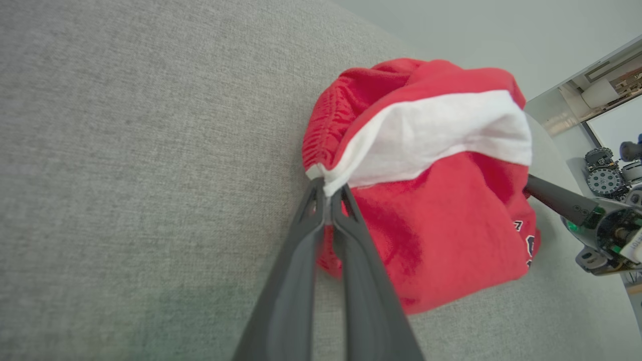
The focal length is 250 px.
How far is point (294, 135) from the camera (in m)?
0.147
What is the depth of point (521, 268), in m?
0.123
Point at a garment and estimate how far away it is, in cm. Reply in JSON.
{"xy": [418, 134], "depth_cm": 10.1}
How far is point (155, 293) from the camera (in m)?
0.088
